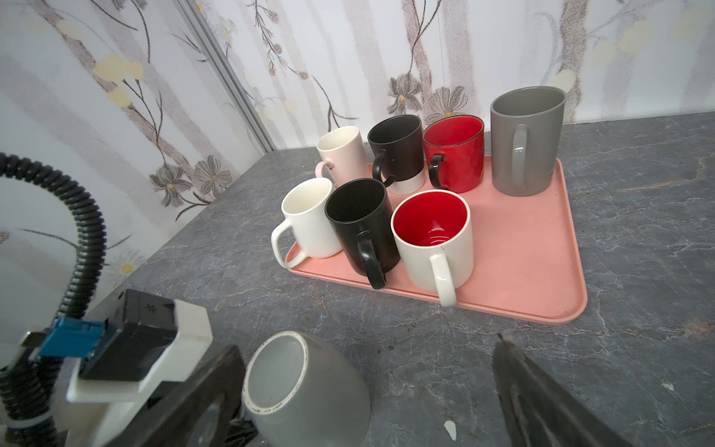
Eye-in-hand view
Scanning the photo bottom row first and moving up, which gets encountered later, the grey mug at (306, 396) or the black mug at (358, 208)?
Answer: the black mug
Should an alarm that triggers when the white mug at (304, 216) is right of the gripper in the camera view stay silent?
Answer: yes
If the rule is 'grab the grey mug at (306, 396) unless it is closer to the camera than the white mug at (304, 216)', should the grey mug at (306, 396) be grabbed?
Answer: no
